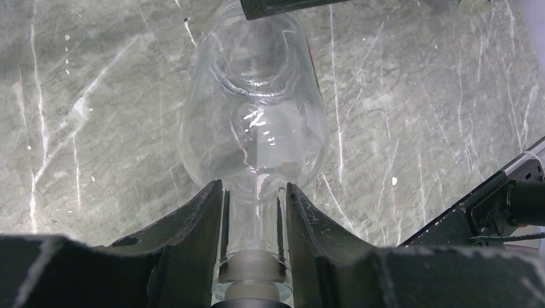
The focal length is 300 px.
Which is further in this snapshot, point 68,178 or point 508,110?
point 508,110

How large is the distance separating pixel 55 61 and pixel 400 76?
38.2 cm

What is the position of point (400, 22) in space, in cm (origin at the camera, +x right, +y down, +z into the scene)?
(17.7, -18.0, 40.6)

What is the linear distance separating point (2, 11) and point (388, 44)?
1.316 ft

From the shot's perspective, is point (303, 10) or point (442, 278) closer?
point (442, 278)

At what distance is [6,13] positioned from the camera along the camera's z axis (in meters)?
0.23

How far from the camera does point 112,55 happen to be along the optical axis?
10.02 inches

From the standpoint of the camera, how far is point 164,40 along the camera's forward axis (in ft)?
0.90

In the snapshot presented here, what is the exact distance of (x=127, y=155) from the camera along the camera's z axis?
25.0 centimetres

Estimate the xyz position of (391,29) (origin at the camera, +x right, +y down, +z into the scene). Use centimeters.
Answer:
(16.0, -16.8, 39.7)

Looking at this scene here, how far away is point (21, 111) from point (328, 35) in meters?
0.31

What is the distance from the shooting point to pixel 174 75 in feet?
0.90

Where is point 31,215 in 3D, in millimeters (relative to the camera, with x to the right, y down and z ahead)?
(-183, 47, 219)

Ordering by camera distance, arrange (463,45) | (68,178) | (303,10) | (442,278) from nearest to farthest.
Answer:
(442,278) → (68,178) → (303,10) → (463,45)

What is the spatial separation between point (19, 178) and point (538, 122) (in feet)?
2.38

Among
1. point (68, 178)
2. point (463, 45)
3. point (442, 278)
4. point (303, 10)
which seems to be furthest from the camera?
point (463, 45)

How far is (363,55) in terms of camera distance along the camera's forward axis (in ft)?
1.22

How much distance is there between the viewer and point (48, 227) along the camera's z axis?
0.731ft

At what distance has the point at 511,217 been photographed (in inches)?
17.04

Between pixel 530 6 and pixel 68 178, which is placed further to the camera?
pixel 530 6

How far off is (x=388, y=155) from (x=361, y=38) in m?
0.15

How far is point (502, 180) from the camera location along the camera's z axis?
1.481 ft

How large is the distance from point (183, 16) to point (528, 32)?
62.0cm
